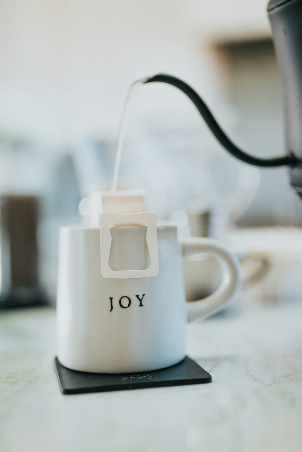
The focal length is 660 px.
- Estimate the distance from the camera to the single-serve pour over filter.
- Roughly 43.3 cm.
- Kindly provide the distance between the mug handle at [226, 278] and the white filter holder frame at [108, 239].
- Roughly 10.8 cm.
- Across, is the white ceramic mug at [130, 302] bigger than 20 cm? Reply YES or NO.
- NO.
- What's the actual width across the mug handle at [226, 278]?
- Roughly 4.3 cm.
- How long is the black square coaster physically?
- Roughly 9.8 cm.
